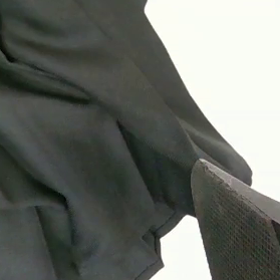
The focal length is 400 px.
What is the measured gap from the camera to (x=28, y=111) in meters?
0.225

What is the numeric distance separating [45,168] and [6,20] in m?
0.094

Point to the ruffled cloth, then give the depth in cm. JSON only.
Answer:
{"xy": [13, 80], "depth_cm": 23.2}

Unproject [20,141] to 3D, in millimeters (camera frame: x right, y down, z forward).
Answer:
(-70, 1, 224)

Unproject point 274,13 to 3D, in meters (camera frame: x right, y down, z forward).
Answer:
(0.107, -0.102, 0.324)

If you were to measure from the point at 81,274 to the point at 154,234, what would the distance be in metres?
0.065

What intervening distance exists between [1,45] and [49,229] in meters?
0.121

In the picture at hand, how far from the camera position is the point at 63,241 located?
0.257 meters

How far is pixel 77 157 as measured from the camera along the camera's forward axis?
240 mm

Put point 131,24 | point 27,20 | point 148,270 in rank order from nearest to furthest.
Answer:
1. point 27,20
2. point 131,24
3. point 148,270

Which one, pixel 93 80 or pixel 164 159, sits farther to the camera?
pixel 164 159

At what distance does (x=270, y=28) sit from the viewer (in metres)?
0.325

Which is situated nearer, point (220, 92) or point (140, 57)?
point (140, 57)

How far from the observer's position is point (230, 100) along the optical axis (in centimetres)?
32.2

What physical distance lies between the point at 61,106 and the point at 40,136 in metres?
0.023

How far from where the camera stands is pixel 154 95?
0.241m

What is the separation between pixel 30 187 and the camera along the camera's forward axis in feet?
0.761

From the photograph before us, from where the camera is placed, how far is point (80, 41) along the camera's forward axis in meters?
0.236
